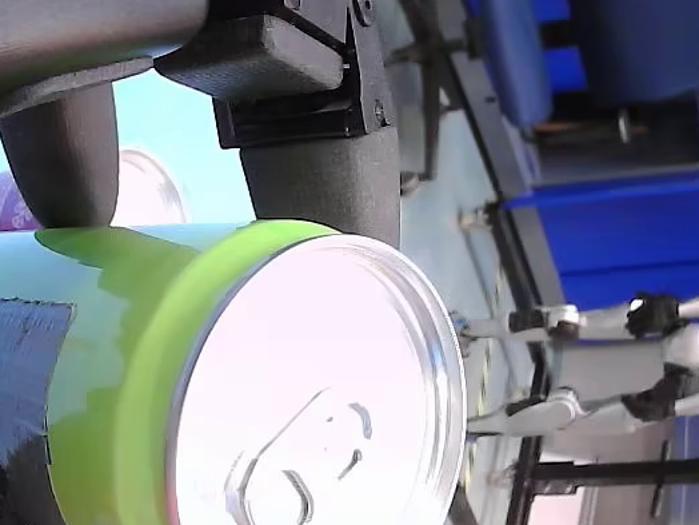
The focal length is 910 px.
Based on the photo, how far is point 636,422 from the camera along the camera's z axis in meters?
2.05

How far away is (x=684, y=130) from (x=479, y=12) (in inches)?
45.84

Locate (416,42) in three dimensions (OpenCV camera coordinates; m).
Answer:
(0.168, -0.533, 2.119)

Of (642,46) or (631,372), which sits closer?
(642,46)

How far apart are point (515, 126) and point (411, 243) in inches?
16.80

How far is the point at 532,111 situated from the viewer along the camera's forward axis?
6.301 ft

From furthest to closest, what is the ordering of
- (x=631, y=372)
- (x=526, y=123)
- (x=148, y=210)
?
(x=631, y=372), (x=526, y=123), (x=148, y=210)

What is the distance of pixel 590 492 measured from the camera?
2805 millimetres

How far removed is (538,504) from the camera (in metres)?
2.66

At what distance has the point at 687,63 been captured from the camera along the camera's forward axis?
200.8cm

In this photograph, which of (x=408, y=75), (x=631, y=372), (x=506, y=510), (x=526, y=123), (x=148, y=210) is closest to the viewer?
(x=148, y=210)

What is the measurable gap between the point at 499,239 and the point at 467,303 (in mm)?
258

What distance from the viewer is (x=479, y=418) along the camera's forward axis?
2.27 meters

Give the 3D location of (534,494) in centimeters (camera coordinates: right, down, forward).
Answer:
(56.8, 69.4, 260.1)

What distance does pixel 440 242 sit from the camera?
2.39 m

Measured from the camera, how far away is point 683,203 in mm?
2677

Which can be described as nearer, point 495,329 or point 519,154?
point 495,329

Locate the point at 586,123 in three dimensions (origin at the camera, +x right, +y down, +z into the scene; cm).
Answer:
(77.4, -45.4, 279.3)

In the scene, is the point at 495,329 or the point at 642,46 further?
the point at 495,329

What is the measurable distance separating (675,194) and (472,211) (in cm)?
67.7

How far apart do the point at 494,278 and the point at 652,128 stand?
2.437 ft

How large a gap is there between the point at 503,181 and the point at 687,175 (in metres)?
0.62

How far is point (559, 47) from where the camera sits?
219.8cm
